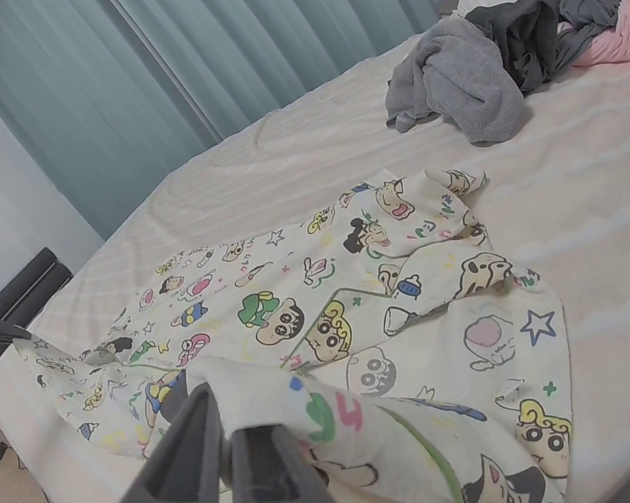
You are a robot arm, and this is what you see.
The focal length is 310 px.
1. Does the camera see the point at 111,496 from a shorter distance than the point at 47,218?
yes
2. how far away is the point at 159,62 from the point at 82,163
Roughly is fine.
about 1.1 m
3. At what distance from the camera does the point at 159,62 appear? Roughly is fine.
about 1.4 m
